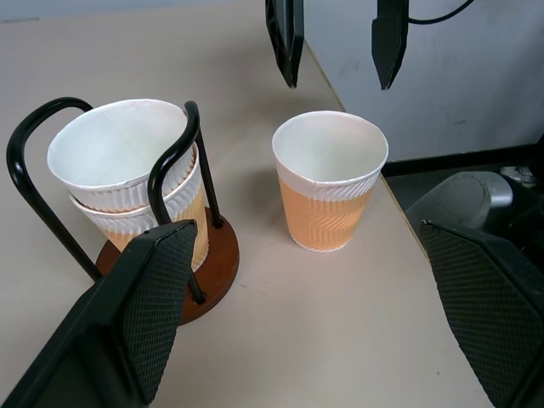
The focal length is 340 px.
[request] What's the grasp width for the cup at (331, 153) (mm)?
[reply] 63 millimeters wide.
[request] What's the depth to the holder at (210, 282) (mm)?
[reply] The depth is 225 millimeters.
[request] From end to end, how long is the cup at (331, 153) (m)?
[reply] About 0.097 meters.
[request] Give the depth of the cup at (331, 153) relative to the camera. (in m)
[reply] Close to 0.255 meters.
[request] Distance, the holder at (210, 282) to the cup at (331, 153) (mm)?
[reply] roughly 130 millimeters
